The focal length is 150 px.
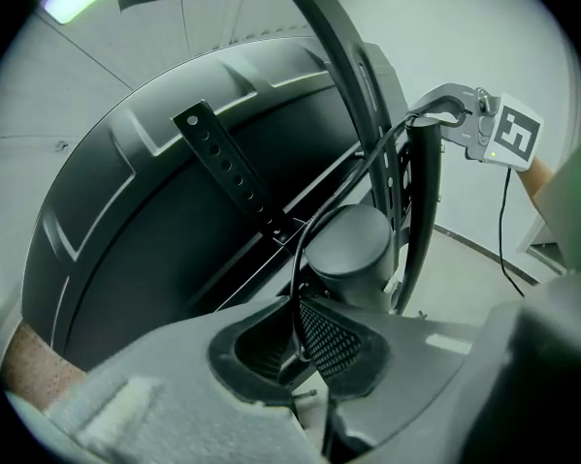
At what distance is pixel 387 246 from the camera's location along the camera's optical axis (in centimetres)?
6.1

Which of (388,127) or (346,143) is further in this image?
(346,143)

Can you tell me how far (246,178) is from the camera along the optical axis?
11.9 cm

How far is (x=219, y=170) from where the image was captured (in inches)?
4.10

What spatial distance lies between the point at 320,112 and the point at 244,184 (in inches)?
6.81

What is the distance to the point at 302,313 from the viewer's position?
9.8 cm

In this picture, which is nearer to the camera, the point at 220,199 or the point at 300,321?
the point at 300,321

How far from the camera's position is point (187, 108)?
0.251ft

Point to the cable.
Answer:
(296, 293)

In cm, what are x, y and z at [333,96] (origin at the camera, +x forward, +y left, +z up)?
(18.6, -7.2, 22.8)

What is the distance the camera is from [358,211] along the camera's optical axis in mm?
80

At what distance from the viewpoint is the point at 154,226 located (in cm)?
11.2

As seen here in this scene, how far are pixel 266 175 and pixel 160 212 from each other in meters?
0.12

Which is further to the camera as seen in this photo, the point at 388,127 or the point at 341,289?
the point at 388,127

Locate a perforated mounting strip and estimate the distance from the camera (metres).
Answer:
(226, 170), 0.107 metres

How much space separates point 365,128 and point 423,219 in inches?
8.81

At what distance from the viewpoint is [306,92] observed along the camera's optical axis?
0.16 m

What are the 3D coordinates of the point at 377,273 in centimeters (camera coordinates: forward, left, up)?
(6.5, -4.3, -2.1)

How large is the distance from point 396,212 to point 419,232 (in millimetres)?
123
